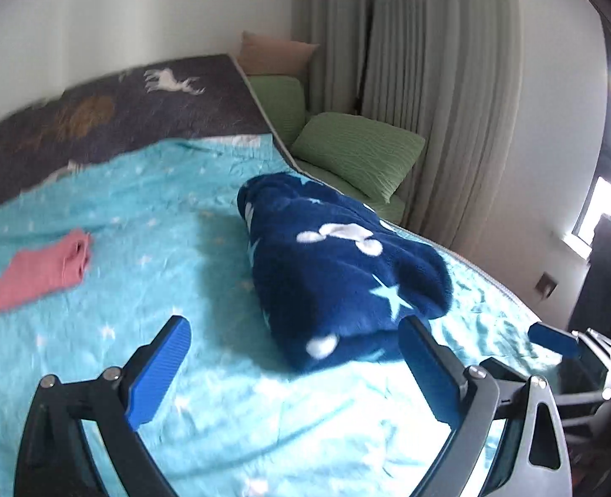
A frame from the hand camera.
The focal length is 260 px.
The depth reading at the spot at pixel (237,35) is 92.8 centimeters.
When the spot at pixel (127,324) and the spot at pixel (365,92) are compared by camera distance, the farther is the spot at pixel (365,92).
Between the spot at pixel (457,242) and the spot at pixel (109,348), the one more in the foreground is the spot at pixel (109,348).
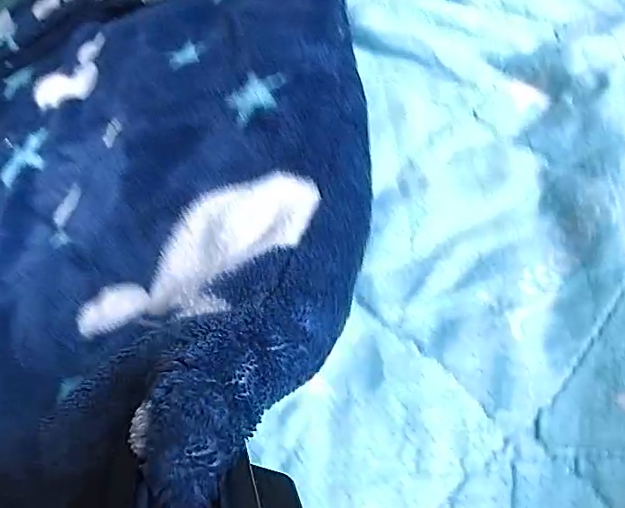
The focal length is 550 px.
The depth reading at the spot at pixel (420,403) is 14.9 centimeters.
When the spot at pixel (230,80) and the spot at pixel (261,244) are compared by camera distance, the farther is the spot at pixel (230,80).
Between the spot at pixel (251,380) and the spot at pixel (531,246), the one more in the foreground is the spot at pixel (251,380).
